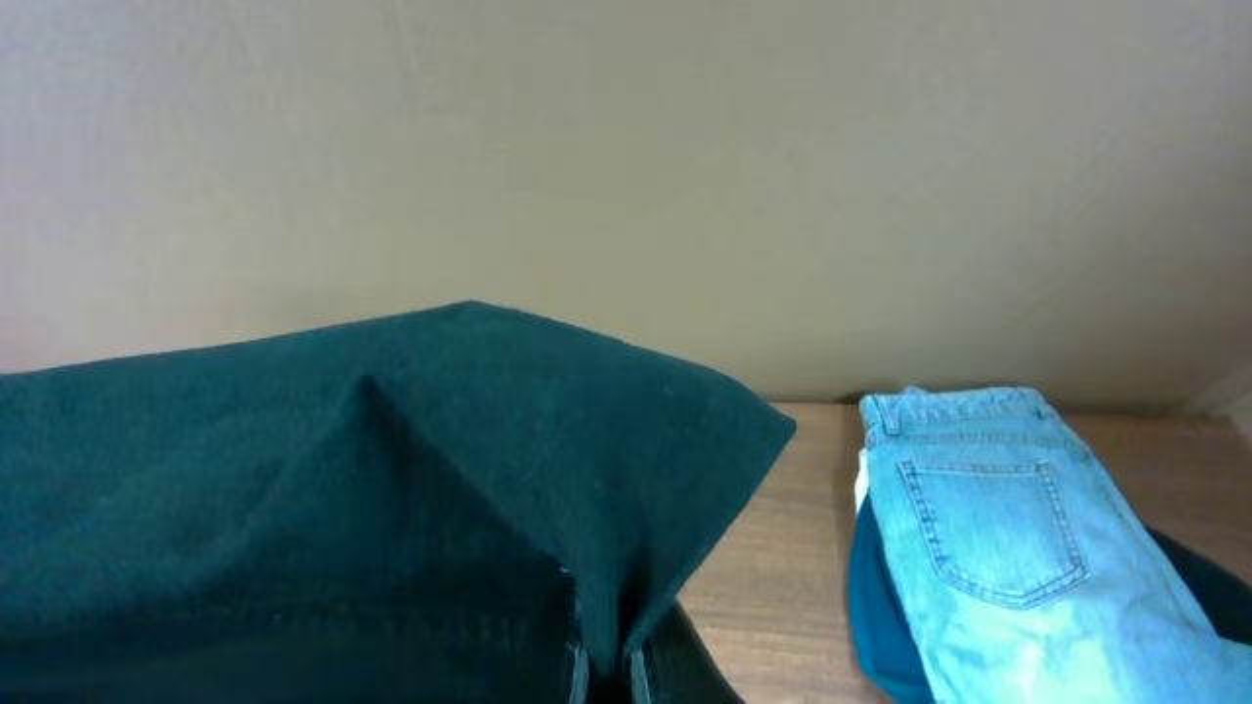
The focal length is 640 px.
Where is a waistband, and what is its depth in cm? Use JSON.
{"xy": [914, 407], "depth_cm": 62.5}
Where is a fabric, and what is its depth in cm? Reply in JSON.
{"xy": [1053, 615], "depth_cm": 47.5}
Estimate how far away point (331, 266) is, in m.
0.544
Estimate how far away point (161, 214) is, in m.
0.505
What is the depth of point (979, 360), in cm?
61.3
